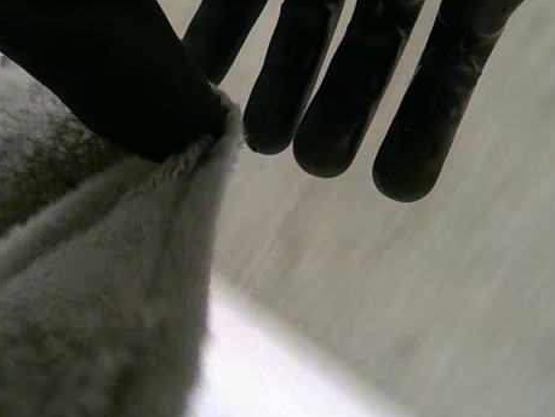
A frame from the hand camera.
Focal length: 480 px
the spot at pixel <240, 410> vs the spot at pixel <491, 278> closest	spot at pixel <240, 410>
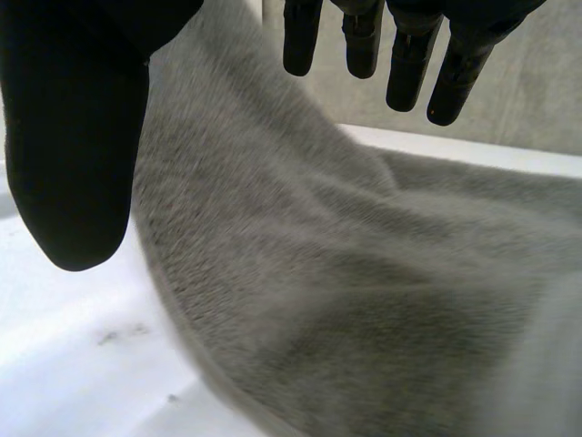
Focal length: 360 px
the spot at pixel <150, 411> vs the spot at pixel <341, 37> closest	spot at pixel <150, 411>
